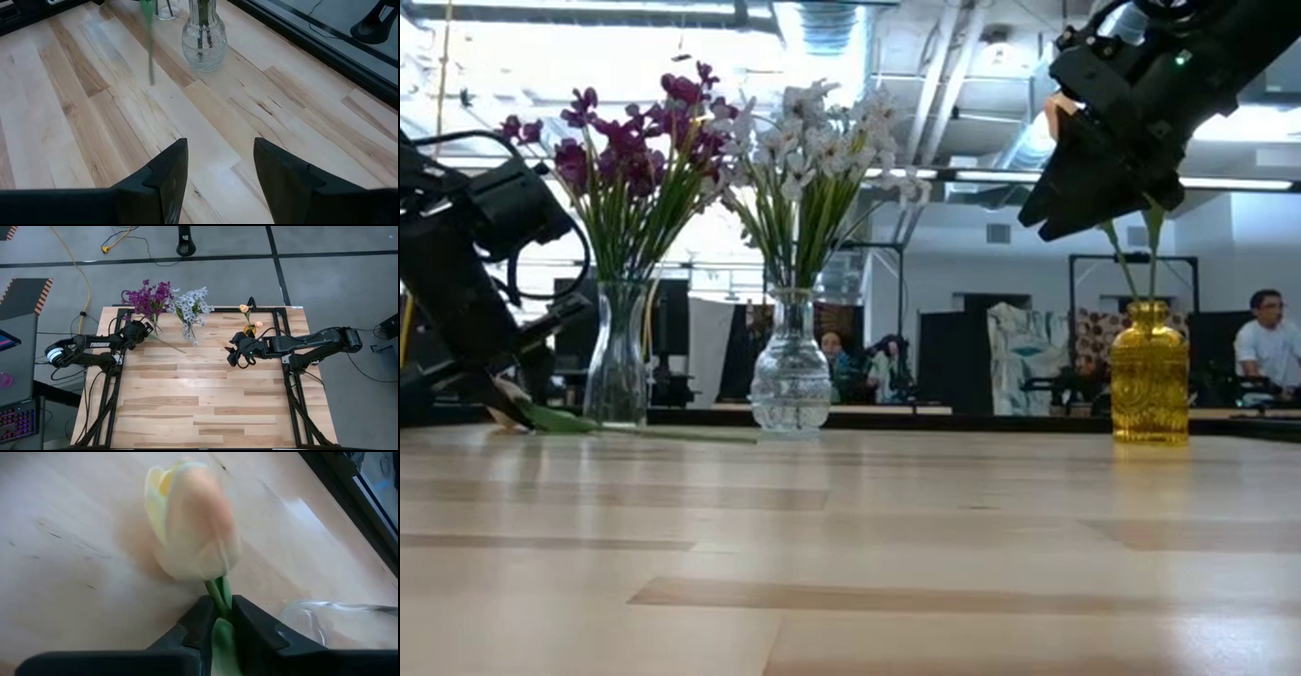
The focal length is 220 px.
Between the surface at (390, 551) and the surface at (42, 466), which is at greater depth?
The surface at (390, 551)
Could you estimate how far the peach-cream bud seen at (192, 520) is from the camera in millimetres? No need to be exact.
98 mm
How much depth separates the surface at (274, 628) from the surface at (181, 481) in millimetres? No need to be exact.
27 mm
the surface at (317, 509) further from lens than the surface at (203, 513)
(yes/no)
Yes
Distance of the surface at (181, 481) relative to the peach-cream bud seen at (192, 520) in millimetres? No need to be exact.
18 mm
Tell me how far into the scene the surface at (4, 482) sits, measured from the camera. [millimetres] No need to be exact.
77 mm
